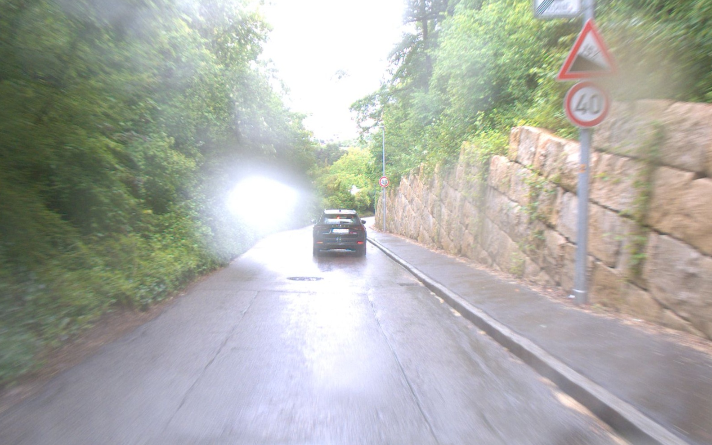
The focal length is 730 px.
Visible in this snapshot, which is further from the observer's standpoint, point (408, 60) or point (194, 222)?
point (408, 60)

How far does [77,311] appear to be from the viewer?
8.45 meters

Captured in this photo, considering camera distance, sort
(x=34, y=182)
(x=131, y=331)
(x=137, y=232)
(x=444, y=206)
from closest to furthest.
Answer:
(x=131, y=331)
(x=34, y=182)
(x=137, y=232)
(x=444, y=206)

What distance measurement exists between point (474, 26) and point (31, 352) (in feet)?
21.3

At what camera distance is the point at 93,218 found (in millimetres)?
11718

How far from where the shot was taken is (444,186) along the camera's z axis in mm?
23325

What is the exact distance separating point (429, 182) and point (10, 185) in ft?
60.2

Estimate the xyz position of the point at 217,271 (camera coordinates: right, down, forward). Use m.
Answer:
(-3.34, 1.13, 17.49)

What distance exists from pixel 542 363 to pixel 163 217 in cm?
906

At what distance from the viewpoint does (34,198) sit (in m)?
10.3

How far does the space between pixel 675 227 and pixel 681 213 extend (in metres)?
0.17

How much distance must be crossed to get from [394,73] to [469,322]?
47.3 meters

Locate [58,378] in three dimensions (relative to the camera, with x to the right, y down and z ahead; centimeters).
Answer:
(-258, 129, 631)

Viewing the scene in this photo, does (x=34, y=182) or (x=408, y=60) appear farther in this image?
(x=408, y=60)

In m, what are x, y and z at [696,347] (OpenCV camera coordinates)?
(3.13, 1.09, 6.72)

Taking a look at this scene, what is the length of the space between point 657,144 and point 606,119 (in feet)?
2.91

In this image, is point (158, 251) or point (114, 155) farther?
point (114, 155)

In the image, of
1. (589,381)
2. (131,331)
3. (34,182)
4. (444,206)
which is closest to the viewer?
(589,381)

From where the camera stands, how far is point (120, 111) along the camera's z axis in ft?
45.2

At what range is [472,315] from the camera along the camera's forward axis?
10.7m

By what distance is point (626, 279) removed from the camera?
909 cm

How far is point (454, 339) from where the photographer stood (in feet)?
30.0

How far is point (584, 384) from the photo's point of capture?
20.0ft
